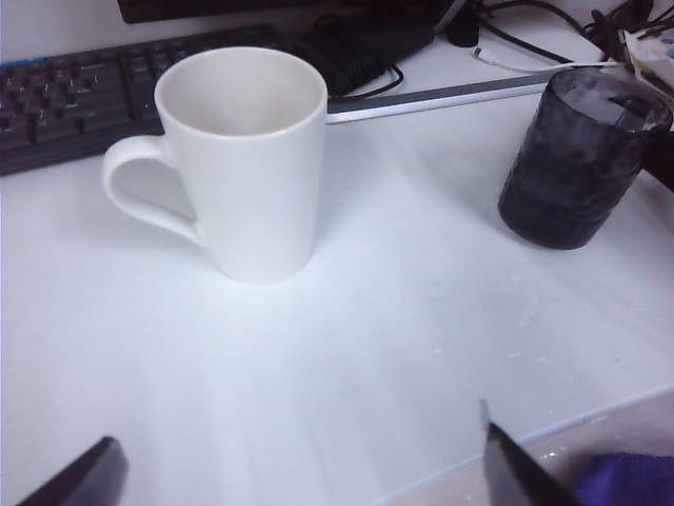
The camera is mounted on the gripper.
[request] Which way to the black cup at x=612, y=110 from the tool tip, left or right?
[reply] Right.
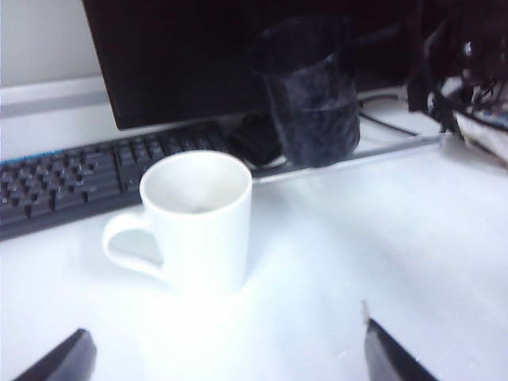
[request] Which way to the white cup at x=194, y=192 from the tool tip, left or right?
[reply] Left.
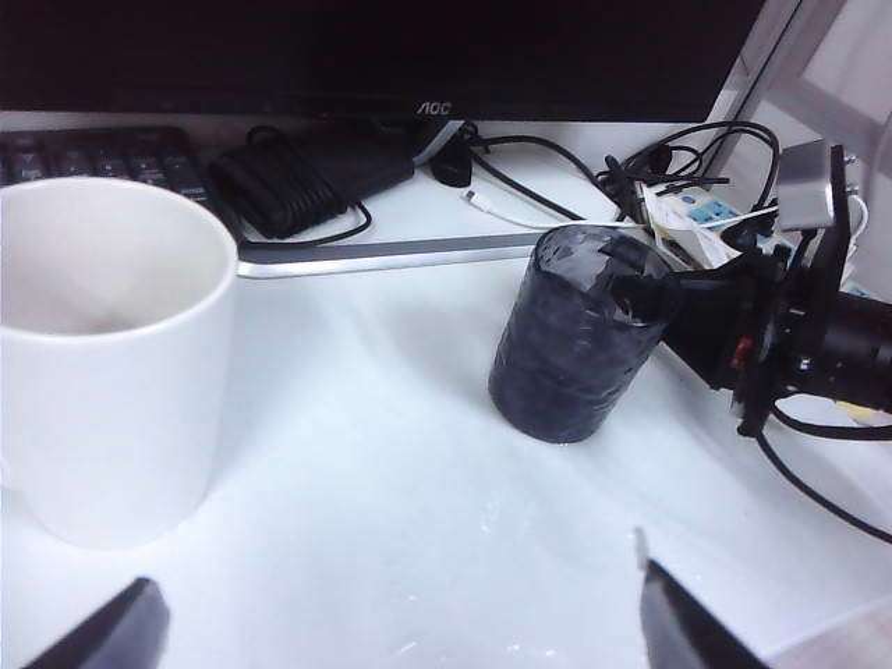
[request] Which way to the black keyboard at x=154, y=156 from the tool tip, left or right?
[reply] Left.
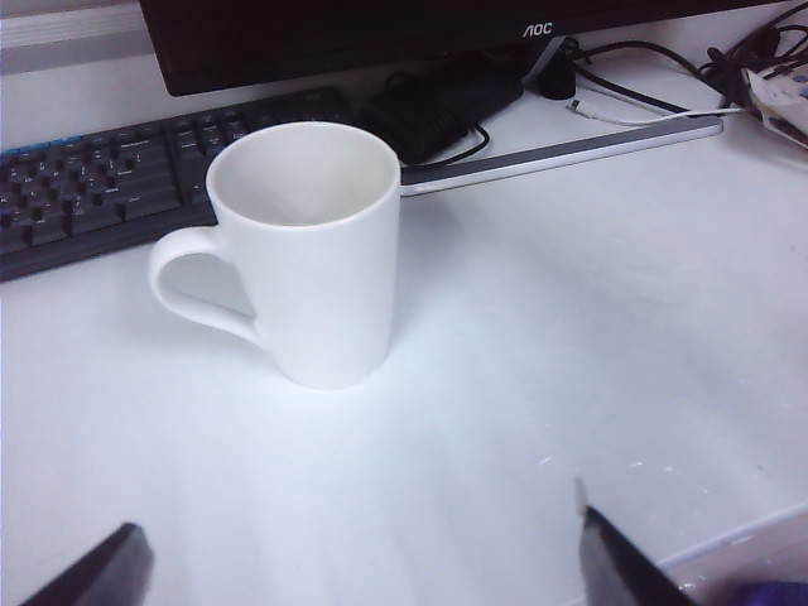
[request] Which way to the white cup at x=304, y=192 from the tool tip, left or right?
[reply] Left.
